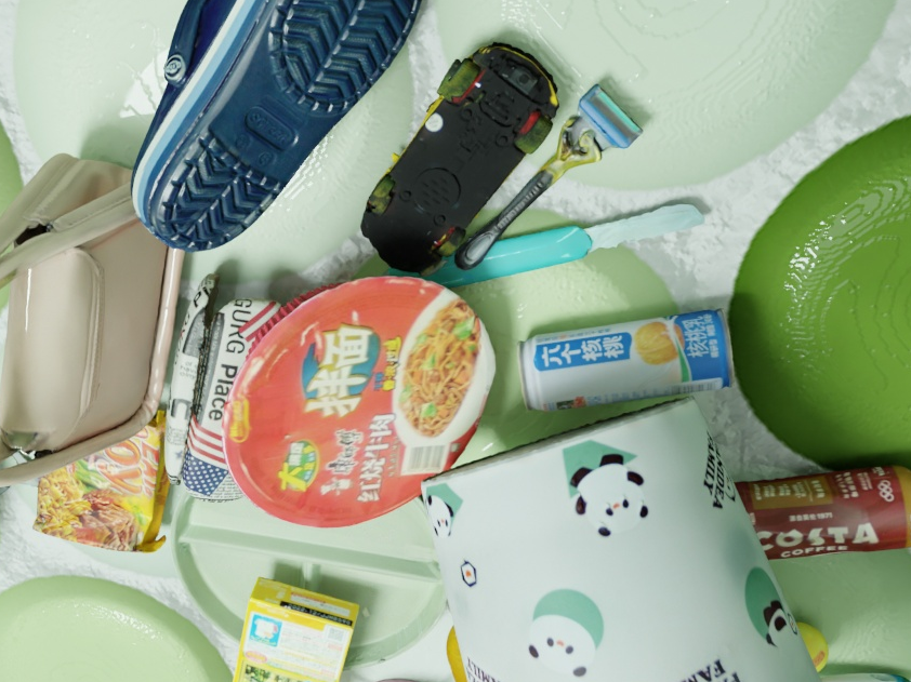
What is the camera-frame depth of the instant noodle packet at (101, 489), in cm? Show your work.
Edges: (159, 411), (159, 546)
True span across the line of sight ≈ 10.7 cm
Apparent span = 546 − 411 = 135 px
Focal length ≈ 990 px
Depth = focal length × true span / apparent span = 990 × 10.7 / 135 = 78.5 cm
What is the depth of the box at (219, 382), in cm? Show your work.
Edges: (246, 298), (206, 499)
True span across the line of sight ≈ 14.8 cm
Apparent span = √((246 − 206)² + (499 − 298)²) = 205 px
Depth = focal length × true span / apparent span = 990 × 14.8 / 205 = 71.5 cm
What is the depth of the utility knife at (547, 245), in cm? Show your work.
Edges: (422, 277), (703, 216)
True span across the line of sight ≈ 19.1 cm
Apparent span = √((703 − 422)² + (277 − 216)²) = 288 px
Depth = focal length × true span / apparent span = 990 × 19.1 / 288 = 65.7 cm
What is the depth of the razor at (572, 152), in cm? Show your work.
Edges: (619, 106), (457, 268)
True span across the line of sight ≈ 14.6 cm
Apparent span = √((619 − 457)² + (268 − 106)²) = 229 px
Depth = focal length × true span / apparent span = 990 × 14.6 / 229 = 63.1 cm
